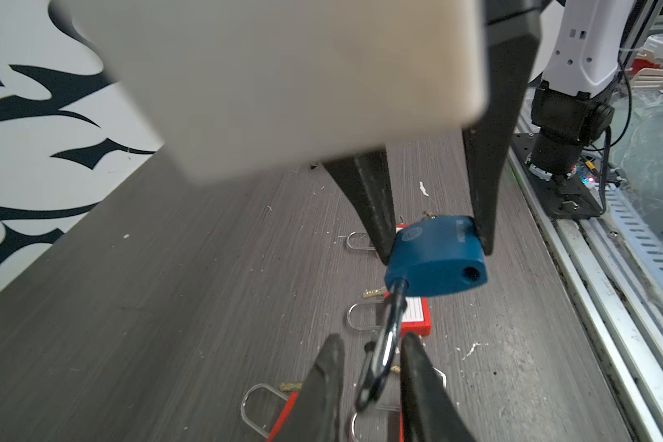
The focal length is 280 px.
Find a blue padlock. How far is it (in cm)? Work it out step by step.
Pixel: (438, 250)
Opposite edges: (388, 265), (481, 248)
Span in pixels = √((481 − 388)² + (265 − 248)²) = 95 px
Physical span ≈ 3.5 cm
Distance from the camera = focal length × physical span / span in pixels = 280 × 3.5 / 95 = 10.3 cm
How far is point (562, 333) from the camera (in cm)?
28.2
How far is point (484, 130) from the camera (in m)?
0.087
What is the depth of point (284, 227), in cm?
41.0
